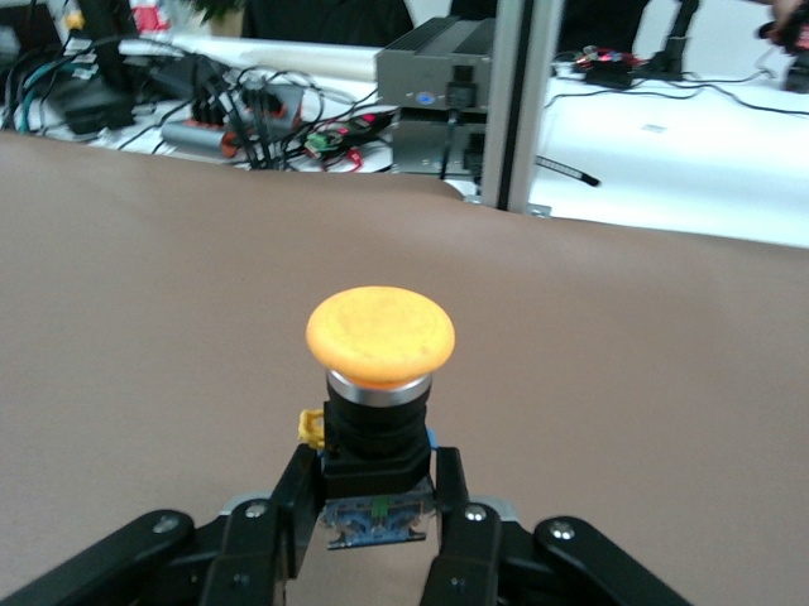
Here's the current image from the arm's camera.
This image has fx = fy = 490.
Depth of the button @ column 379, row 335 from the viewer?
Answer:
11.9 centimetres
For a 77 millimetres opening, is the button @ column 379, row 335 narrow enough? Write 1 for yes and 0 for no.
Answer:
1
